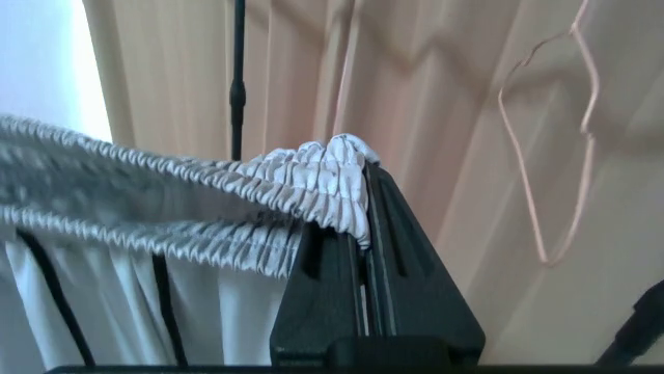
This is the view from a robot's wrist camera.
1. Estimate the distance between the camera and the spot at pixel (x=306, y=41).
A) 658 millimeters
B) 1092 millimeters
A) 658 millimeters
2. Which one's further back, the spot at pixel (x=201, y=116) or the spot at pixel (x=297, y=42)?
A) the spot at pixel (x=297, y=42)
B) the spot at pixel (x=201, y=116)
B) the spot at pixel (x=201, y=116)
3. Distance of the spot at pixel (x=280, y=106) from the lens?
A) 757 millimeters
B) 1485 millimeters
C) 1060 millimeters
D) 2079 millimeters
A) 757 millimeters
4. Check whether the distance from the camera to the spot at pixel (x=201, y=139) exceeds 2000 millimeters.
A) No
B) Yes
A) No
